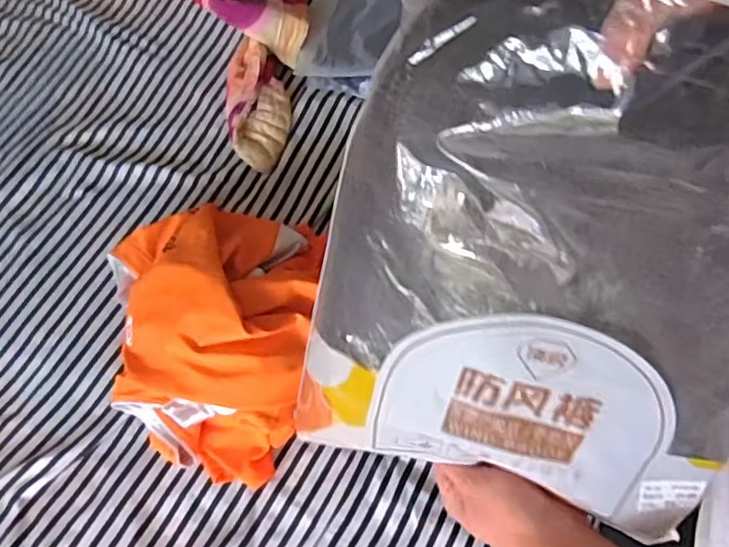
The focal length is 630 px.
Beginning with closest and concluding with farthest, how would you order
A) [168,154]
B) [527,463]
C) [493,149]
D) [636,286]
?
1. [493,149]
2. [636,286]
3. [527,463]
4. [168,154]

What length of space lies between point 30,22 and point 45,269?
45.7 centimetres

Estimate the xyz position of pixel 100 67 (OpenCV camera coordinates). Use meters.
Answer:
(-0.433, -0.340, 1.009)

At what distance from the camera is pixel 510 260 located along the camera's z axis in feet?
1.057

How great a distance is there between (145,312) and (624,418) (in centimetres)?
57.4

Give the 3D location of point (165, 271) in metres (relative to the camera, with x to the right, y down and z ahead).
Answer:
(-0.240, -0.005, 0.770)

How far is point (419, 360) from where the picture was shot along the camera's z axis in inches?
14.98

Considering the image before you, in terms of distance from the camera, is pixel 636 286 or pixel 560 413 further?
pixel 560 413

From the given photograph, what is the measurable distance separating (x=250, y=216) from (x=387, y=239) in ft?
1.857

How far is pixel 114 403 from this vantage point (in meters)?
0.792

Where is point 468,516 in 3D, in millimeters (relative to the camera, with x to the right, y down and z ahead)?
(77, 175, 478)

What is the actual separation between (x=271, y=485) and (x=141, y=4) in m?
0.798

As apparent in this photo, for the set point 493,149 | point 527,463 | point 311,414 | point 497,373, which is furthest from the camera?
point 311,414

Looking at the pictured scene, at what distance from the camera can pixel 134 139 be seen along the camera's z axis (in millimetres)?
950

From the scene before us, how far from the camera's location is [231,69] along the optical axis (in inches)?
37.21

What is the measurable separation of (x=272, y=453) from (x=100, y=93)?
629 mm

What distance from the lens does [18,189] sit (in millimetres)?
933

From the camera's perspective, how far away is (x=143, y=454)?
31.28 inches

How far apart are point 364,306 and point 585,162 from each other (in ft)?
0.519

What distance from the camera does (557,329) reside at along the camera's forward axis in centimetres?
34.4

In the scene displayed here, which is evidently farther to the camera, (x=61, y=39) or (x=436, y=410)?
(x=61, y=39)

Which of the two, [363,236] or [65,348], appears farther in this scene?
[65,348]

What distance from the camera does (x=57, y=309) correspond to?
88.0 centimetres
